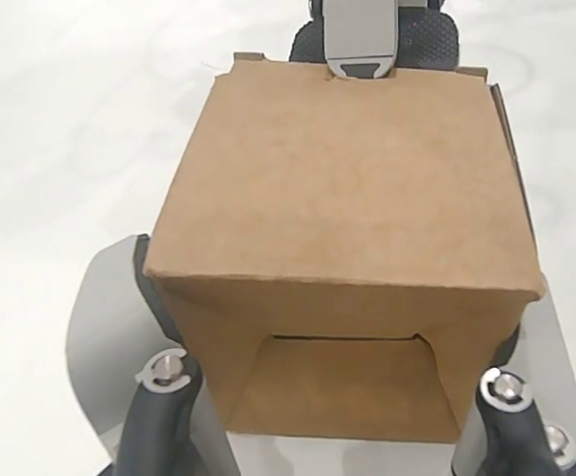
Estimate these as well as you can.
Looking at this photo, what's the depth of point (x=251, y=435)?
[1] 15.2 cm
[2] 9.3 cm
[1] 15.2 cm
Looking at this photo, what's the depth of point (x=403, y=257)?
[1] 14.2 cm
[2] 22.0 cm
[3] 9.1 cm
[3] 9.1 cm
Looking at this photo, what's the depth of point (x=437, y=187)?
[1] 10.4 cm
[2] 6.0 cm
[1] 10.4 cm
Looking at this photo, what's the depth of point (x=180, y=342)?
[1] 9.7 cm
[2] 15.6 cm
[1] 9.7 cm
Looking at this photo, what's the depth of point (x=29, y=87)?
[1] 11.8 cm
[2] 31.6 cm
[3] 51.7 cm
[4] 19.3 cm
[2] 31.6 cm
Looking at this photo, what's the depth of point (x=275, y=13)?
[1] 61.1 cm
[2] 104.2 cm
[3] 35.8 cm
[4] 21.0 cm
[3] 35.8 cm
